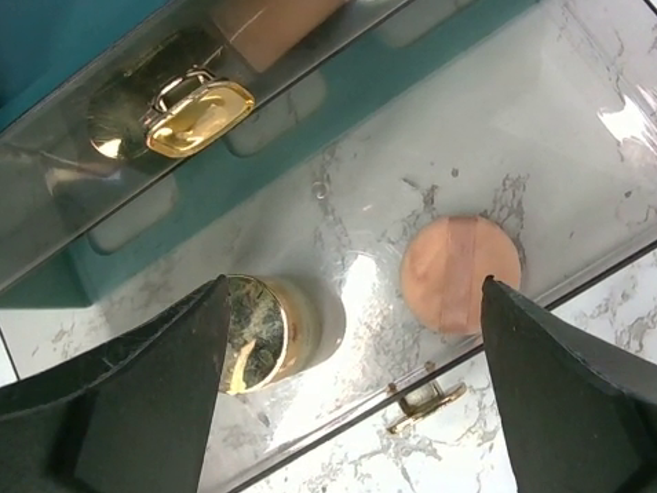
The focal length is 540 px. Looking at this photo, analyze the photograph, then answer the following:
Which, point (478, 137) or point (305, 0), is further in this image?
point (478, 137)

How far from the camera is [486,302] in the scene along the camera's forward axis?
14.4 centimetres

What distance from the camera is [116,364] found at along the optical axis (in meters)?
0.093

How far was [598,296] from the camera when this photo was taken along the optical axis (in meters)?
0.253

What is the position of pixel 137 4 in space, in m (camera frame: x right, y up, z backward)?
(-0.058, 0.074, -0.163)

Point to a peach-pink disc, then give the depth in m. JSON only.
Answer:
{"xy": [460, 271], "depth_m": 0.258}

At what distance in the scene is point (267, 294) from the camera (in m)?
0.253

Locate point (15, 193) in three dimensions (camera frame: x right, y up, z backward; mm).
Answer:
(-115, 20, -204)

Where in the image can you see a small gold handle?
(422, 400)

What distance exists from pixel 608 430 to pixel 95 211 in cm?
22.6

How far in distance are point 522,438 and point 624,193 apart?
18.7 centimetres

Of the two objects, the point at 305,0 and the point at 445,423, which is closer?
the point at 305,0

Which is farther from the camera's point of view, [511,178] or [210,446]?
[210,446]

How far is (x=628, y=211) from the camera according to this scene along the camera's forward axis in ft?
0.828

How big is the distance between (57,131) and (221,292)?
91mm

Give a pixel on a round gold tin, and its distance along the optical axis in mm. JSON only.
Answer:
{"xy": [258, 331], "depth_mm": 253}

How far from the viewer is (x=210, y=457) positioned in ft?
1.023

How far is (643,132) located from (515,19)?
0.090 metres

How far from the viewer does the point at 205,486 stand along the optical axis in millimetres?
311

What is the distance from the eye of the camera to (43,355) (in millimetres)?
358
